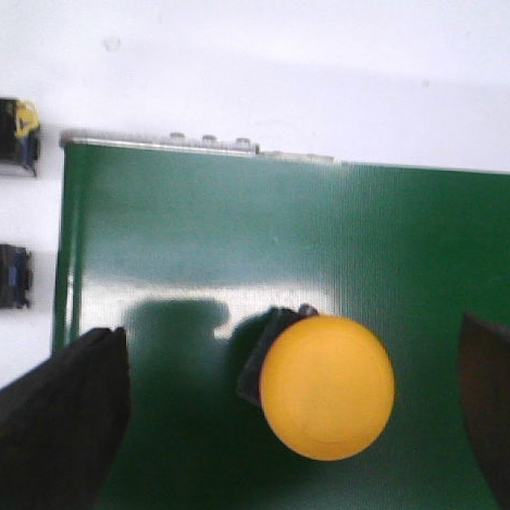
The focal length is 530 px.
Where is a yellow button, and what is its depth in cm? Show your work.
Location: (326, 377)
Edges: (327, 315), (327, 460)
Size in the image = 460 − 315 = 145 px
True size ≈ 3.7 cm
Depth = focal length × true size ÷ size in the image = 530 × 3.7 ÷ 145 = 13.5 cm
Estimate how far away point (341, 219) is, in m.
0.230
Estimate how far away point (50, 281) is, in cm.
26.8
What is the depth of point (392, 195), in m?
0.234
